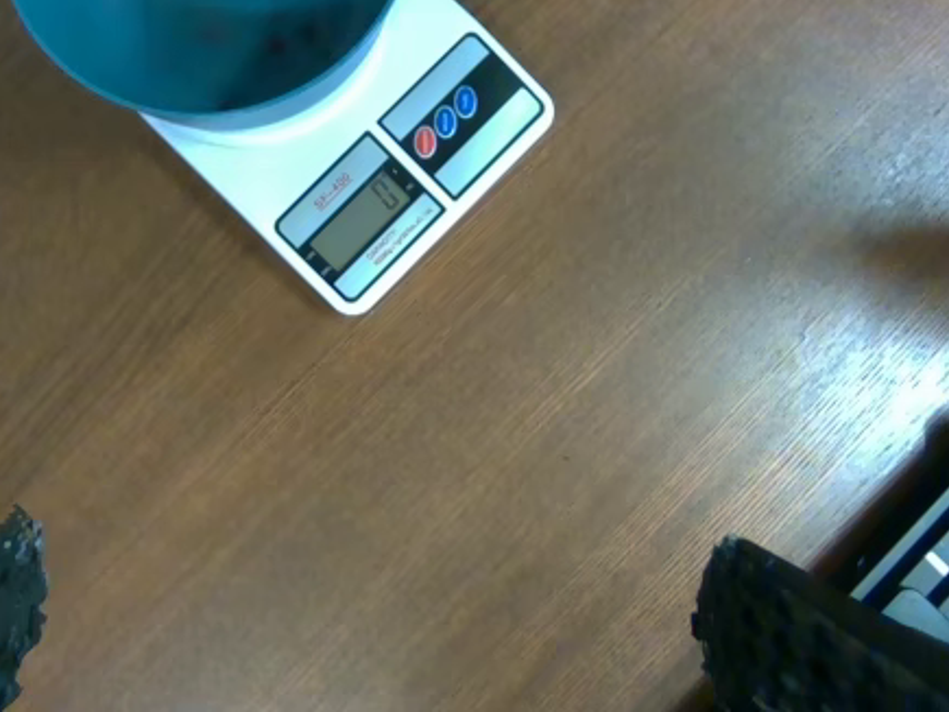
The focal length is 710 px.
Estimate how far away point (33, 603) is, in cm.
9.4
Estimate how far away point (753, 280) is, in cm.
36.6
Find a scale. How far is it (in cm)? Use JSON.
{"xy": [354, 178], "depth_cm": 35.3}
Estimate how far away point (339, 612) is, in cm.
35.4
